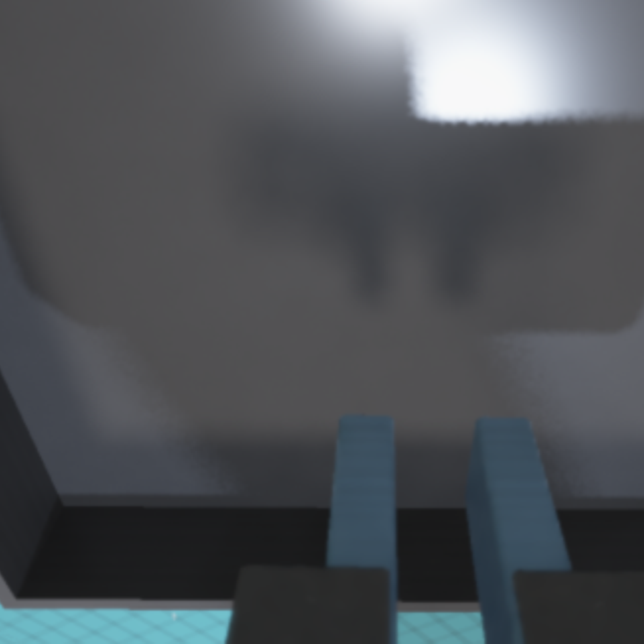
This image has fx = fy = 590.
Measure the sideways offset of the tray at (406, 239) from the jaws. 0.4 centimetres left.
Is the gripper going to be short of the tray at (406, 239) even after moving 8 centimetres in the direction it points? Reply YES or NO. NO.
